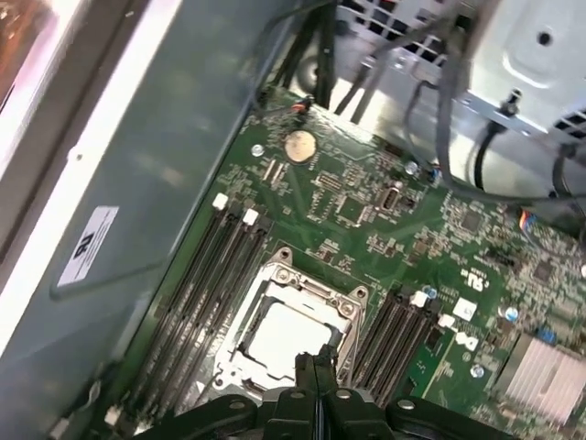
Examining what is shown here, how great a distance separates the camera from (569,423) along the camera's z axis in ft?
0.79

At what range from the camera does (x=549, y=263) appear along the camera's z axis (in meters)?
0.24

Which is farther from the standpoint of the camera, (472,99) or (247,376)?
(247,376)

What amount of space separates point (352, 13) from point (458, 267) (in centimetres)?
18.1

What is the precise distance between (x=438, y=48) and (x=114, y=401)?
309 mm

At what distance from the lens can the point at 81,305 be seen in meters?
0.14

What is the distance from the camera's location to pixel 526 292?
0.24 m

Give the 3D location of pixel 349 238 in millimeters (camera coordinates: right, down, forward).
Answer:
(38, 9, 239)

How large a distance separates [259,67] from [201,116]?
6.7cm

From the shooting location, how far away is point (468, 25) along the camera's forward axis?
7.07 inches

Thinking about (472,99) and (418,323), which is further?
(418,323)

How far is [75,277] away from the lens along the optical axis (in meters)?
0.13

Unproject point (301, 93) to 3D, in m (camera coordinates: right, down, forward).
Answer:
(0.007, -0.092, 0.256)

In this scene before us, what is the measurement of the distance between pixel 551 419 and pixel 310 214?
20.5 centimetres

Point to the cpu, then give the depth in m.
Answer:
(279, 335), 0.230 m

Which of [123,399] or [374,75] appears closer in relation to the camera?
[123,399]

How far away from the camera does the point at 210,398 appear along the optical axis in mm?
236

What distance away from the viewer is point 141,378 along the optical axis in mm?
236
